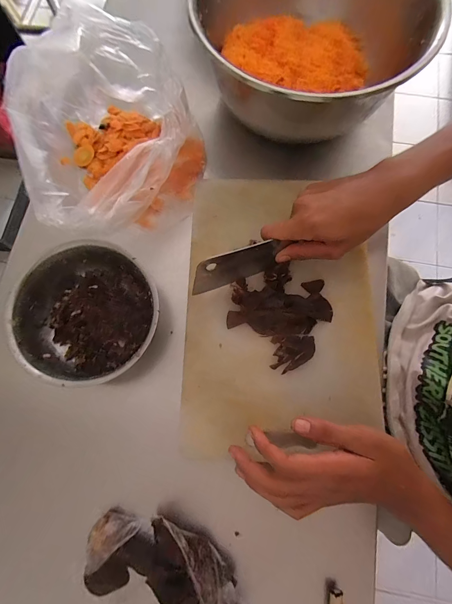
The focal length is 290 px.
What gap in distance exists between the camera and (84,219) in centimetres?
32.1

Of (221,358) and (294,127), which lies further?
(294,127)

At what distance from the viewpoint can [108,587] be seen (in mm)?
261

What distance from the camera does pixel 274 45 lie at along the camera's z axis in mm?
408

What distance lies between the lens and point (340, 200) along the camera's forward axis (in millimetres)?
285

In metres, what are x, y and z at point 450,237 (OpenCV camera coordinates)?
(0.991, -0.284, 1.267)

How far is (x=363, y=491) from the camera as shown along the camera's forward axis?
0.268 meters

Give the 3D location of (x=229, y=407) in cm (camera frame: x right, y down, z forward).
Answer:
(0.4, 12.1, 32.4)

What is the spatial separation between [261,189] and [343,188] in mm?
130

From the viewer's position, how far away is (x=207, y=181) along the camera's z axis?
1.291 feet

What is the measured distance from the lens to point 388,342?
1.379ft

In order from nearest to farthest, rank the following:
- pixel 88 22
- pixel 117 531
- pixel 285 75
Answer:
1. pixel 117 531
2. pixel 88 22
3. pixel 285 75

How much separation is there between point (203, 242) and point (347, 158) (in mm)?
271

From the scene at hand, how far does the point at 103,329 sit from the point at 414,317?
0.443 metres

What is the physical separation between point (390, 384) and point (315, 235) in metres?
0.249

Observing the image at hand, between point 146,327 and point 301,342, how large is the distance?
0.186 m

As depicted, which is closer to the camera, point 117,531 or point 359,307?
point 117,531

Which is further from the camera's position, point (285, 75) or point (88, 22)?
point (285, 75)

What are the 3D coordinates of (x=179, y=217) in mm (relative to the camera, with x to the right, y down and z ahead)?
(-63, -114, 391)

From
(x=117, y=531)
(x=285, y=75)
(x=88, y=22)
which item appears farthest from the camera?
(x=285, y=75)

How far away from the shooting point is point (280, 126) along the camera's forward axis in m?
0.384

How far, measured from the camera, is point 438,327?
418 millimetres

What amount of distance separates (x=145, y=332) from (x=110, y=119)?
32.3 cm
